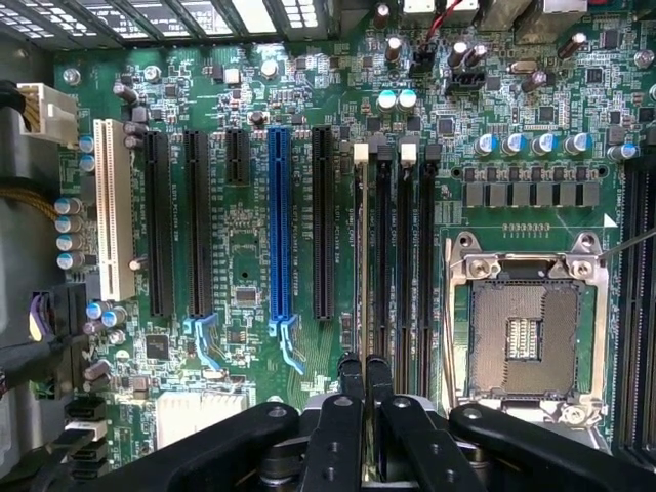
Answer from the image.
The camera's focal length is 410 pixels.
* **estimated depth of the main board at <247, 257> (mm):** 201
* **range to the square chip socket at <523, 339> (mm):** 192
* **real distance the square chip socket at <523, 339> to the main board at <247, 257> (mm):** 140
